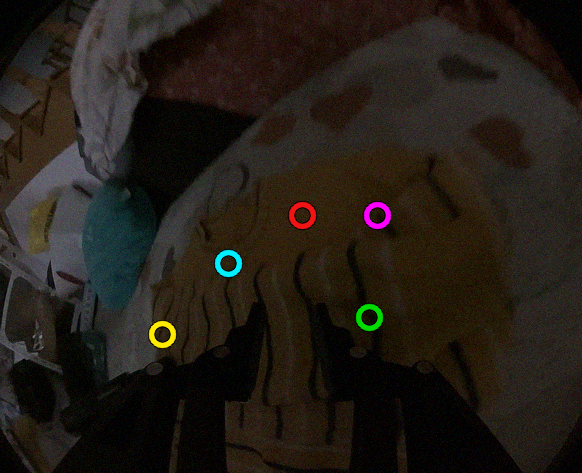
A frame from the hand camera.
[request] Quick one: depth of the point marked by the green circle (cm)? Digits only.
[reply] 11.8
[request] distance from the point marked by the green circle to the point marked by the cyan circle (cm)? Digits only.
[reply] 15.7
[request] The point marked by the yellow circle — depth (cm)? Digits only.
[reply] 27.5
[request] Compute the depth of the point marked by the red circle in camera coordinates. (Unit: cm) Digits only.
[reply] 18.4
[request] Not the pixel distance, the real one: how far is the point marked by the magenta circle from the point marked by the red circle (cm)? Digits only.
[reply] 6.6
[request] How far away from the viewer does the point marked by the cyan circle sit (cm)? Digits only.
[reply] 22.9
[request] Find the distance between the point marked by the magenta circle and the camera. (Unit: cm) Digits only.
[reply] 13.9
